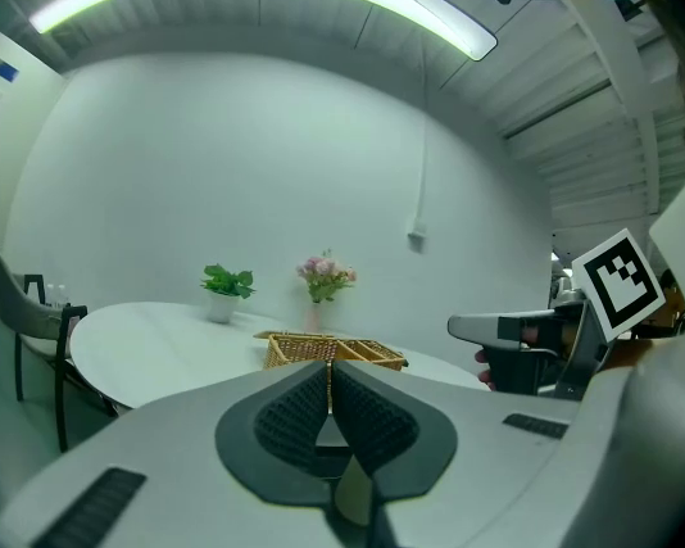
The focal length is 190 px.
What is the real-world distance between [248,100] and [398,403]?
1319 mm

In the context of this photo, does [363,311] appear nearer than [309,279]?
No

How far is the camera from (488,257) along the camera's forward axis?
1.25 meters

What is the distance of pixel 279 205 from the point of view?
82.9 centimetres

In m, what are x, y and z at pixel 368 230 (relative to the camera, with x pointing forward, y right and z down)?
(0.958, 0.133, -0.219)

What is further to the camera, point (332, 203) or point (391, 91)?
point (391, 91)

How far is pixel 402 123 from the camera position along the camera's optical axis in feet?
3.39

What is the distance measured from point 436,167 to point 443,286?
767 mm

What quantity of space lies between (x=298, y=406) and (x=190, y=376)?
1.172 ft

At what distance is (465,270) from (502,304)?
22.35 inches

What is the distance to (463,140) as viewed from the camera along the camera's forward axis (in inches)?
47.67

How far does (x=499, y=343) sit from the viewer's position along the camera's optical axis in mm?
139

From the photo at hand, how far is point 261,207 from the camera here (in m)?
0.81

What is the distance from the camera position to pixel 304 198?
2.830ft

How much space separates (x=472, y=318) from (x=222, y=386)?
197 millimetres

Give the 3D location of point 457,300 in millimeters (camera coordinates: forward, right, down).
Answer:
(1146, 732, 175)

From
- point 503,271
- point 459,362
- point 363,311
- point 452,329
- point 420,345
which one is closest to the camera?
point 452,329

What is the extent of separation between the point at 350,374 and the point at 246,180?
954 millimetres

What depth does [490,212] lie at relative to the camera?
1273mm

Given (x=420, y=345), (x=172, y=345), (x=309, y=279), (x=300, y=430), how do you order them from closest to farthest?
1. (x=300, y=430)
2. (x=172, y=345)
3. (x=309, y=279)
4. (x=420, y=345)

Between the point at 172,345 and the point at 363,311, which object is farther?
the point at 363,311

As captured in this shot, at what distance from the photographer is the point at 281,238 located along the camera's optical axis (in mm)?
835

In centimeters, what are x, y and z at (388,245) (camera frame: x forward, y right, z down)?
(99.1, 23.7, -14.6)
